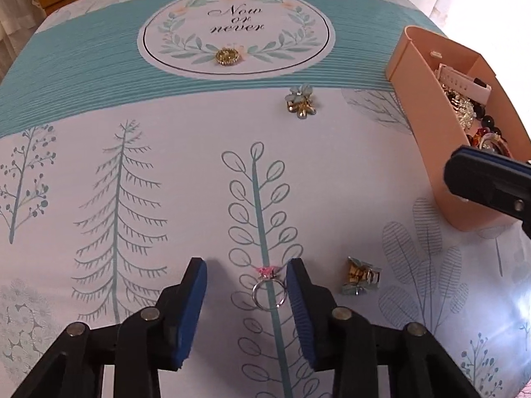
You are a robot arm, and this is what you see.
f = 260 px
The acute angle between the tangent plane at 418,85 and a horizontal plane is 89 degrees.
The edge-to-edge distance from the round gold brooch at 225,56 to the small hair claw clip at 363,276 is 160 mm.
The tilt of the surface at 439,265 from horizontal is 0 degrees.
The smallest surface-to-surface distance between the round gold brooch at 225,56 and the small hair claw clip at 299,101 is 52 mm.
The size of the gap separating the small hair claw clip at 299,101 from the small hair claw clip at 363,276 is 94 mm.
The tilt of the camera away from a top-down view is 23 degrees.
